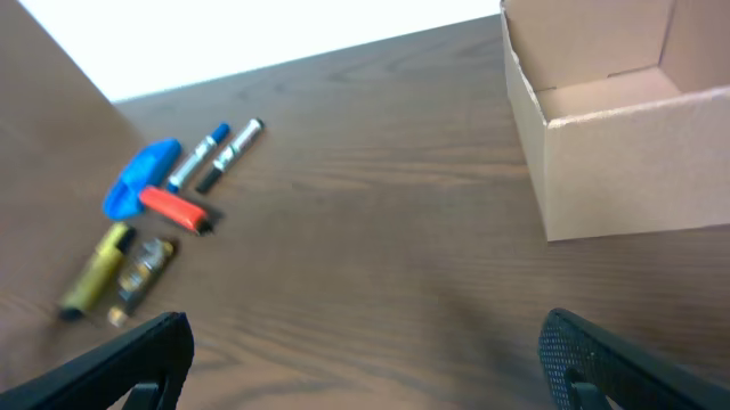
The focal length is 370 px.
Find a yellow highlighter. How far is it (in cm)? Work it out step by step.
Location: (82, 296)
Edge pixels: (86, 266), (110, 282)
Apparent size = sqrt((110 - 86)^2 + (282 - 266)^2) = 29 px
Physical size ≈ 3.0 cm
Depth = focal length * physical size / apparent size = 370 * 3.0 / 29 = 38.3 cm
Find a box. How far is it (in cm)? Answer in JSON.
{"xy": [617, 63], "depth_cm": 33.5}
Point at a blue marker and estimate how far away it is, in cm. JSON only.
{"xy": [184, 172], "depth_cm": 48.9}
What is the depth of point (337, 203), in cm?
36.0
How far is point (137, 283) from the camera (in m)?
0.360
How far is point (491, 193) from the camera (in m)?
0.303
